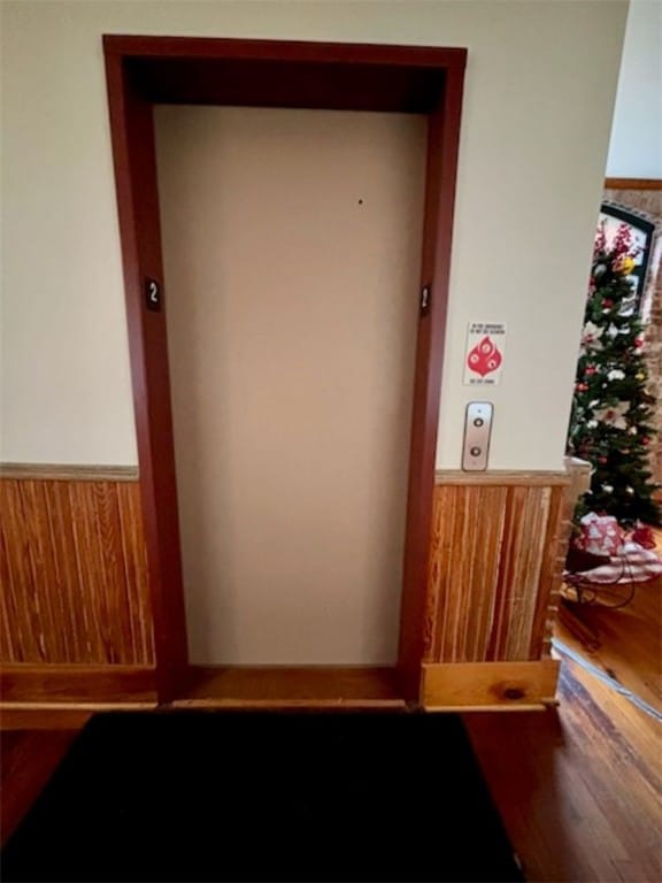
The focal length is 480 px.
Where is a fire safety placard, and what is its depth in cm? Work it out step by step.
Location: (484, 353)
Opposite edges: (479, 385), (489, 322)
Span in the image = sqrt((489 - 479)**2 + (385 - 322)**2) = 64 px
Actual span ~ 20.1 cm
Distance from the camera = focal length * actual span / span in the image = 480 * 20.1 / 64 = 150.8 cm
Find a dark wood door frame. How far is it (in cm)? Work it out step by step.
Location: (140, 261)
Opposite edges: (172, 698), (278, 45)
Span in the image = sqrt((278 - 172)**2 + (698 - 45)**2) = 662 px
Actual span ~ 203.5 cm
Distance from the camera = focal length * actual span / span in the image = 480 * 203.5 / 662 = 147.6 cm
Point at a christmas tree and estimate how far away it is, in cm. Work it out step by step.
Location: (614, 390)
Opposite edges: (602, 227), (623, 523)
Span in the image = sqrt((623 - 602)**2 + (523 - 227)**2) = 297 px
Actual span ~ 174.3 cm
Distance from the camera = focal length * actual span / span in the image = 480 * 174.3 / 297 = 281.7 cm
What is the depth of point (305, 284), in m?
1.71
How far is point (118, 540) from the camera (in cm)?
161.7
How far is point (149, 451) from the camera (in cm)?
155.8
